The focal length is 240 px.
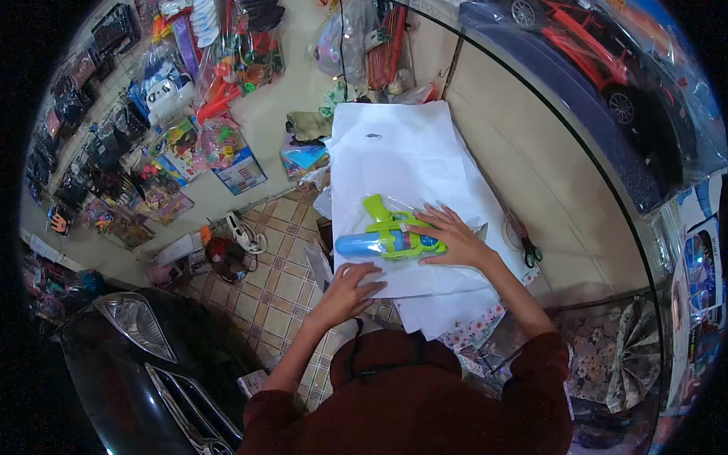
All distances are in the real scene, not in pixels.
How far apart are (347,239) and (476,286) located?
287mm

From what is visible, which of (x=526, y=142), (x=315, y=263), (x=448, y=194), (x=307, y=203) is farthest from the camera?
(x=307, y=203)

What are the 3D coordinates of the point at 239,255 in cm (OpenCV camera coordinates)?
(-84.8, 19.1, 142.8)

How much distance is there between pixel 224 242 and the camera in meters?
1.369

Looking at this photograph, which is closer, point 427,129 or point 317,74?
point 427,129

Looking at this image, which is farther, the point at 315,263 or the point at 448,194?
the point at 315,263

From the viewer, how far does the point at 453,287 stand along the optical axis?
42.6 centimetres

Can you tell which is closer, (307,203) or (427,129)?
(427,129)

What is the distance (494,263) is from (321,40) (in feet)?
2.686

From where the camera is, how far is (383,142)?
1.858 feet

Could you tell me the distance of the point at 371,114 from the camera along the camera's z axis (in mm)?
565

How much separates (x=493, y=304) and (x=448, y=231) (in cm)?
20.4

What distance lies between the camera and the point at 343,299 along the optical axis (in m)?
0.388

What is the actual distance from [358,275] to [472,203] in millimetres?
317

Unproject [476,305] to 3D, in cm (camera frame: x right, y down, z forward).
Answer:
(23.6, 16.7, 43.9)

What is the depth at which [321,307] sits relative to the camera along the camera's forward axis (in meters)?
0.393

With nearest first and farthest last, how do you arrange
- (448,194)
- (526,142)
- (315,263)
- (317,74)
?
(526,142) → (448,194) → (317,74) → (315,263)

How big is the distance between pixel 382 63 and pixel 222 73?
19.66 inches

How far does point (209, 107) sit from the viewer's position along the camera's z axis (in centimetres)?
66.0

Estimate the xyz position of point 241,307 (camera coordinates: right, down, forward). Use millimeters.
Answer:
(-851, 543, 1387)

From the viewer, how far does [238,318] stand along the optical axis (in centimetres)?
136.4

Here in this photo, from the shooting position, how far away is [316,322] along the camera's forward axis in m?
0.383

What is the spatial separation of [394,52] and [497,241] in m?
0.560
